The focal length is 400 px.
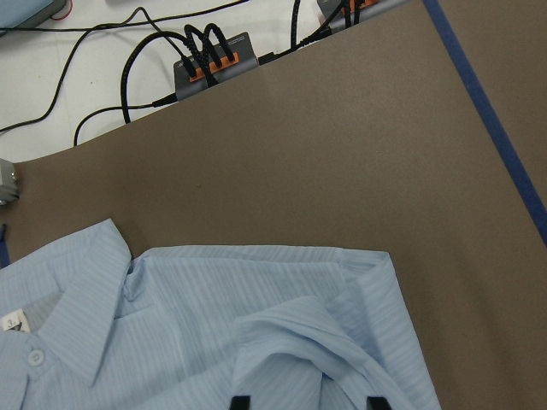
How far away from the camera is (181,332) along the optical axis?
0.943 ft

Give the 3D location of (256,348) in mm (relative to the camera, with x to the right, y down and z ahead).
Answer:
(-12, 99, 268)

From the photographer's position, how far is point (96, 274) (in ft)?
1.007

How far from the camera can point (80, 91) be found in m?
0.502

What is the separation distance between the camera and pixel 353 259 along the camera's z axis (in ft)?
0.893

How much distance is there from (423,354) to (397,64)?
0.685 ft

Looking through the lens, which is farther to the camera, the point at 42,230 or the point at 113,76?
the point at 113,76

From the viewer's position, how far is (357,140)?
0.967 ft

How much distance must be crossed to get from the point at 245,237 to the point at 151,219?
8.1 cm

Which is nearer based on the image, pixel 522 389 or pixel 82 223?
pixel 522 389

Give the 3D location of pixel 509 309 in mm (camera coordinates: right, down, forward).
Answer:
(146, 66, 245)

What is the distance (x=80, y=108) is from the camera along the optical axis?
0.496m

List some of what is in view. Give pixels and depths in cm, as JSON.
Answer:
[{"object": "shirt", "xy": [257, 315], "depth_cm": 27.2}]

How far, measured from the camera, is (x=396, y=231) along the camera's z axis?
0.893 ft

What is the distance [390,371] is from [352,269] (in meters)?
0.067

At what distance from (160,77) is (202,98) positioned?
7.08 inches

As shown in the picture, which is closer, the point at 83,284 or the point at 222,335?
the point at 222,335

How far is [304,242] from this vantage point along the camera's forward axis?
285 mm
